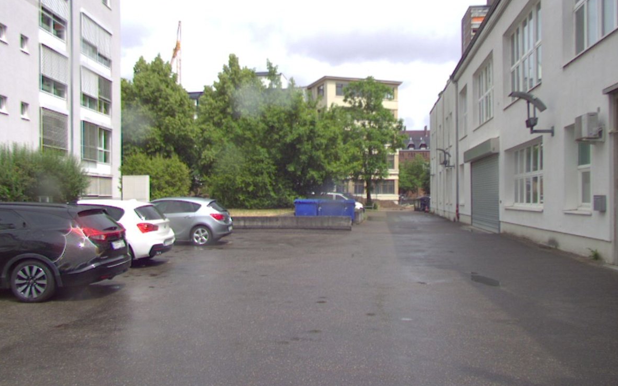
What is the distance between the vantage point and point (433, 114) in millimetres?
44649

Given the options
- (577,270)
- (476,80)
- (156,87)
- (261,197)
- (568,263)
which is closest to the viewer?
(577,270)

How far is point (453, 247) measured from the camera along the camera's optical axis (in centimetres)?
1584

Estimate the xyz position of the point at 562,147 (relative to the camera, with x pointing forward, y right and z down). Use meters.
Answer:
(13.79, 6.61, -1.16)

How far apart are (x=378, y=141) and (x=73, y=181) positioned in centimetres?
4361

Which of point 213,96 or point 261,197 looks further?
point 213,96

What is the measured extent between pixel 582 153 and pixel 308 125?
59.0 ft

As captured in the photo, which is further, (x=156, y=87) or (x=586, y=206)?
(x=156, y=87)

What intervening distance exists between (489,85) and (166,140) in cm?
2907

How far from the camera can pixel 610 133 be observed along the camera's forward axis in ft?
35.7

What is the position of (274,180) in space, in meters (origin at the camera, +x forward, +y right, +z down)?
(29.80, -1.99, -0.67)

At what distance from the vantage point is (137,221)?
1115 centimetres

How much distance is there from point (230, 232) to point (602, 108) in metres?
10.9

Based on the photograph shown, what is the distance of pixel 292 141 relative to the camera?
29199 mm

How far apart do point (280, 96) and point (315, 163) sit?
4.28 meters

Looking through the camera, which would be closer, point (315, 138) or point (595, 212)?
point (595, 212)

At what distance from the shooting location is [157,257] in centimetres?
1122

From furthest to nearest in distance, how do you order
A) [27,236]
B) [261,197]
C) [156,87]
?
1. [156,87]
2. [261,197]
3. [27,236]

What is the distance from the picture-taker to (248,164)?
30190mm

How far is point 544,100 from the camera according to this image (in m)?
15.1

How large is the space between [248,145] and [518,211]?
1691 centimetres

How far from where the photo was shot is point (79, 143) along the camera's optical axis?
97.2 feet

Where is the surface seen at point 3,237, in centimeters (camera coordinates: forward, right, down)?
(766, -450, 64)
